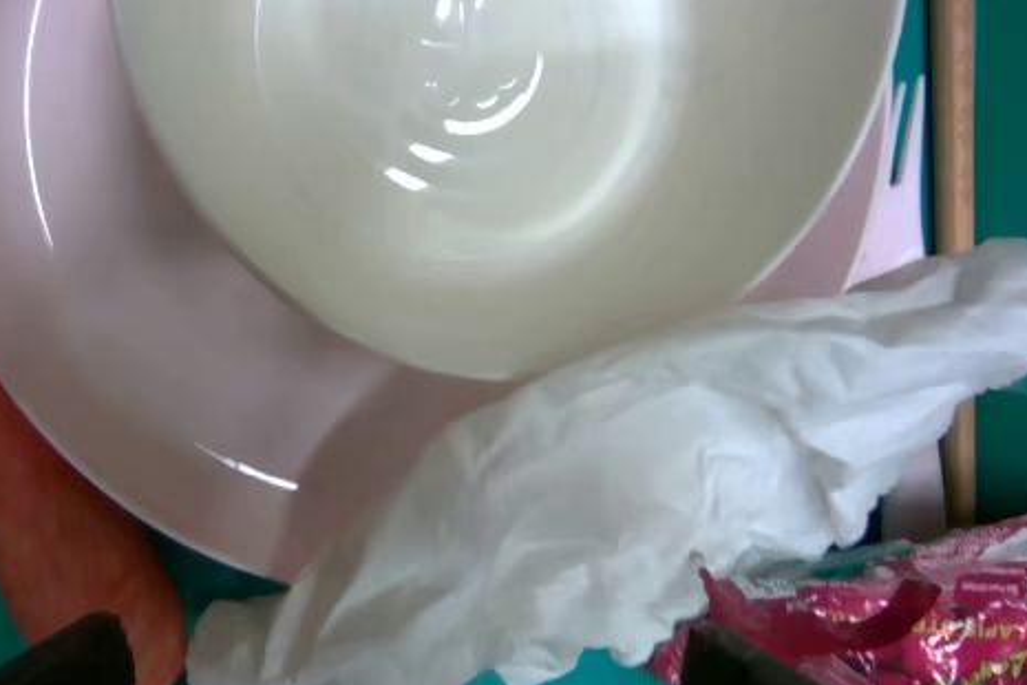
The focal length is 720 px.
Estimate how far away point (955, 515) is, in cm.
19.0
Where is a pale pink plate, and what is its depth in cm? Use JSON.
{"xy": [241, 425], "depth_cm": 15.5}
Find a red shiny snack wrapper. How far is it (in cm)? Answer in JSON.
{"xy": [953, 628], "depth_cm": 17.8}
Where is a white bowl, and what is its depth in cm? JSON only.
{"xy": [511, 175], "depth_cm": 15.3}
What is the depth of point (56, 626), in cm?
13.7
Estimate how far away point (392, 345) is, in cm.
11.7
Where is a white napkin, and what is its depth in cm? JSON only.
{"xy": [707, 449], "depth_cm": 11.1}
